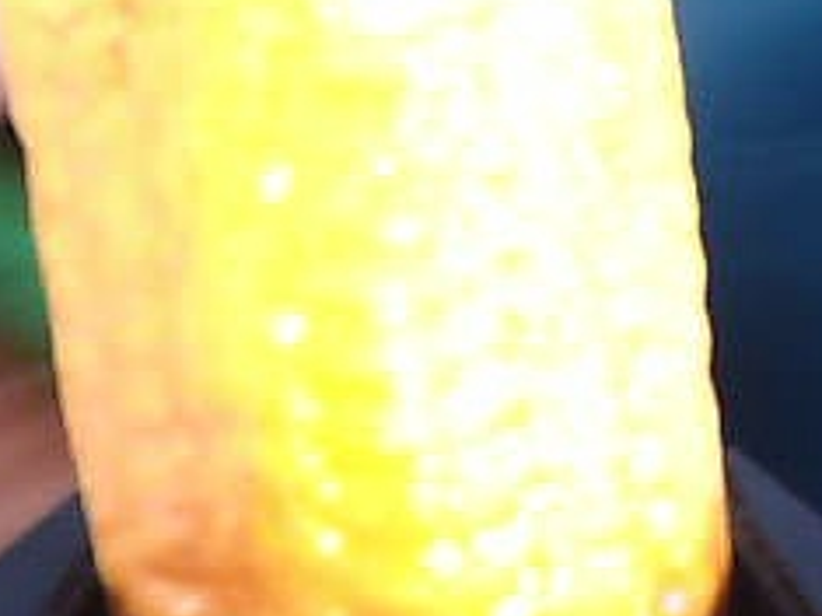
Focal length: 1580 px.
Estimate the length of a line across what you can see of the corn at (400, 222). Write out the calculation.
Real size ≈ 4.0 cm
Edges: (49, 297), (689, 162)
Size in the image = √((689 - 49)² + (297 - 162)²) = 654 px
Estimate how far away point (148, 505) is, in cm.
9.1
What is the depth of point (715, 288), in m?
0.395
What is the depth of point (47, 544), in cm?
10.7
